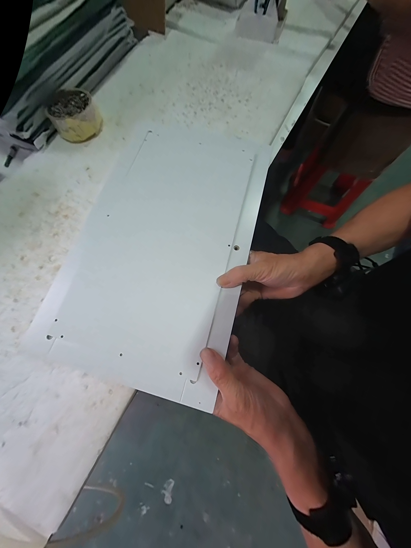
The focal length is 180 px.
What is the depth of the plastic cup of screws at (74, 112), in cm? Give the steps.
Edges: (59, 90), (89, 140)
Real size ≈ 11.0 cm
Size in pixels = sqrt((89 - 59)^2 + (140 - 90)^2) = 58 px
Distance from the camera = focal length * real size / size in pixels = 180 * 11.0 / 58 = 34.1 cm
